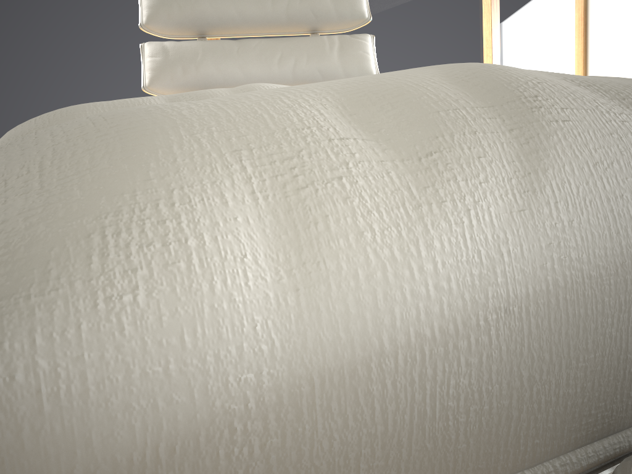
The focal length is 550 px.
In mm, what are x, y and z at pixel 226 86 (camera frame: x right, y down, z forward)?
(-212, -318, 1293)

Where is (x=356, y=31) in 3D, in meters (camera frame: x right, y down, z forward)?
(0.21, -0.98, 2.83)

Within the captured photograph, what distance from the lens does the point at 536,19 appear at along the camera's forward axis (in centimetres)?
361

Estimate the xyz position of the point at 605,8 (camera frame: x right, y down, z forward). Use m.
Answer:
(2.00, -1.46, 3.77)

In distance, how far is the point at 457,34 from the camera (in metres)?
3.22

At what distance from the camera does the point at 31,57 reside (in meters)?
2.04

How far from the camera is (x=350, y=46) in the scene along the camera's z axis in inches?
51.5

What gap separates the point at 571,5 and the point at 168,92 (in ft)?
11.5

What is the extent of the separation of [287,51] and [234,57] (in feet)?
0.41

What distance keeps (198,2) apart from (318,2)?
0.94 feet

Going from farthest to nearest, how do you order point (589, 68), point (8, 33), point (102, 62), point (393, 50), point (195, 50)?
point (589, 68)
point (393, 50)
point (102, 62)
point (8, 33)
point (195, 50)

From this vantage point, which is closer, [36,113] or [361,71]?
[361,71]

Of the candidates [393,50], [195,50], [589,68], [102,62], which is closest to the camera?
[195,50]

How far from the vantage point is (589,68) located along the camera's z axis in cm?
390

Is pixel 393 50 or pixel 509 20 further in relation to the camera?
pixel 509 20

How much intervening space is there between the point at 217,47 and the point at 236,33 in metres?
0.12

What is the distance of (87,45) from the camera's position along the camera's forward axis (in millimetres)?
2139

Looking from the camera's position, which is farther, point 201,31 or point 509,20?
point 509,20

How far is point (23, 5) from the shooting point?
201 centimetres

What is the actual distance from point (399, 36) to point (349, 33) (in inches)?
13.2

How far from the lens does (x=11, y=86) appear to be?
6.59 ft

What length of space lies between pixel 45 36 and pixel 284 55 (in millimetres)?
1256

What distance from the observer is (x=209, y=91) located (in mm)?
273
